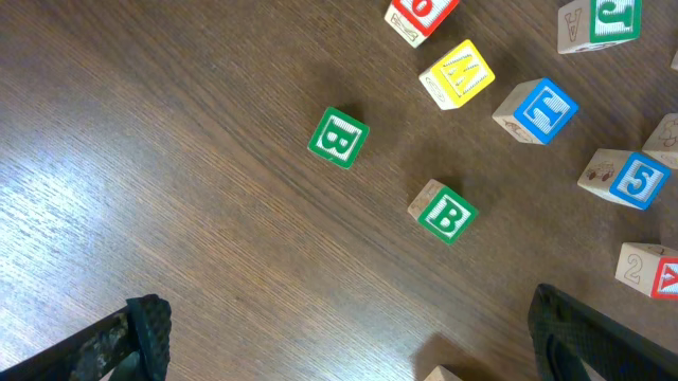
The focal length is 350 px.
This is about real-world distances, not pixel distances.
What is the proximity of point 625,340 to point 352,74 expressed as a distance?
0.208 meters

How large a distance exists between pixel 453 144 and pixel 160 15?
0.720 feet

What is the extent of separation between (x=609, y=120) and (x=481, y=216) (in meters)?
0.112

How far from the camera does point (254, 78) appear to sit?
236 millimetres

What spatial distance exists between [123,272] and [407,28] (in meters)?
0.270

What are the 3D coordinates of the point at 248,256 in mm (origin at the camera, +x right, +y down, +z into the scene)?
(-69, 50, 261)

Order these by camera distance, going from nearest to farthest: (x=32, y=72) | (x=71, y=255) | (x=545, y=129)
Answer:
1. (x=545, y=129)
2. (x=32, y=72)
3. (x=71, y=255)

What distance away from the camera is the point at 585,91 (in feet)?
0.785

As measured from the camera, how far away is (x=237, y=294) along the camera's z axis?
0.874 feet

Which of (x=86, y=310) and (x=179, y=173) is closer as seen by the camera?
(x=179, y=173)

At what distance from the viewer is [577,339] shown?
7.4cm

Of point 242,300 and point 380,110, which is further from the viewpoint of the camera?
point 242,300

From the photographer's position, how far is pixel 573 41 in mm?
219

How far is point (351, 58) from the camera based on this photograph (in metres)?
0.234

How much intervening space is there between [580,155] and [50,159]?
15.09 inches

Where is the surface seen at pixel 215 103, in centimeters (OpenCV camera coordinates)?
(-8.7, -6.1, 23.9)

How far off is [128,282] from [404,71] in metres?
0.260

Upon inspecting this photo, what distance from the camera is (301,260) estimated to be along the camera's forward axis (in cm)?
26.2

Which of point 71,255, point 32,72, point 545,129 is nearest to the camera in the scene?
point 545,129

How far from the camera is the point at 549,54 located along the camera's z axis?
0.235m

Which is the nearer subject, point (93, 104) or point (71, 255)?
point (93, 104)

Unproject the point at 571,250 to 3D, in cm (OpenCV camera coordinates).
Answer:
(17.7, 4.6, 26.1)

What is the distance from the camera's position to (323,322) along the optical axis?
0.271 metres
